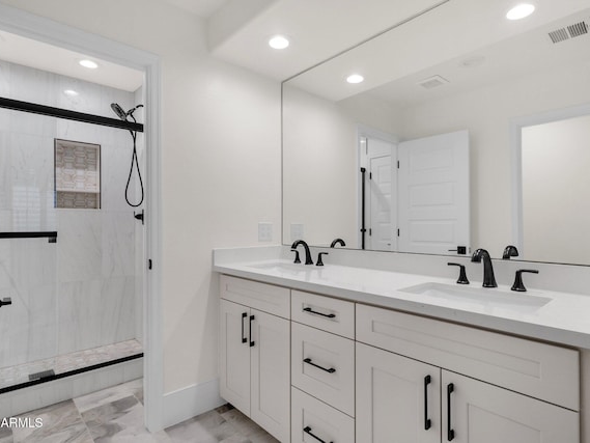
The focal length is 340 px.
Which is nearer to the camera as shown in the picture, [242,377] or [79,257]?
[242,377]

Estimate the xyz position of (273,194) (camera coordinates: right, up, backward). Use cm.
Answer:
(-16, 19, -243)

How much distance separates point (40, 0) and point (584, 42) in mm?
2293

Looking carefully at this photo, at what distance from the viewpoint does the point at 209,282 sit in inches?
83.3

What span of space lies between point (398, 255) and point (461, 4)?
3.93 feet

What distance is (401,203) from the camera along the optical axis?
176 cm

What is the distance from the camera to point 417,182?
5.57ft

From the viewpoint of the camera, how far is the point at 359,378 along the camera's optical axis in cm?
126

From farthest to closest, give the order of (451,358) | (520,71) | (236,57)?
1. (236,57)
2. (520,71)
3. (451,358)

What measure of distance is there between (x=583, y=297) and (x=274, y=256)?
1.69 m

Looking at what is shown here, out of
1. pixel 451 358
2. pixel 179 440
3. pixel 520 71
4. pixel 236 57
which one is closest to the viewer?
pixel 451 358

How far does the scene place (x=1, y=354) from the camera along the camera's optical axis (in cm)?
238

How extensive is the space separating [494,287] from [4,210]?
311cm

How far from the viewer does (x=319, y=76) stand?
7.39ft

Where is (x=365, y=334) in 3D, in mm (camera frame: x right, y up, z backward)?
(262, -419, -1246)

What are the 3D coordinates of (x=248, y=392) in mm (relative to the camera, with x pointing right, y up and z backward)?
(-253, -931, -1836)

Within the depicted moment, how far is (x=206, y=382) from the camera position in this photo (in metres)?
2.07

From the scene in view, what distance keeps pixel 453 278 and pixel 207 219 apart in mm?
1413

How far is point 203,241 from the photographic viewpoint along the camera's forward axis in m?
2.08

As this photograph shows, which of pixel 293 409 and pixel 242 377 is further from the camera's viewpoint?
pixel 242 377

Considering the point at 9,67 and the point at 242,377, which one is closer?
the point at 242,377

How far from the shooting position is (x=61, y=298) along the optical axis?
2.66 metres

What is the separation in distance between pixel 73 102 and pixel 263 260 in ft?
6.71
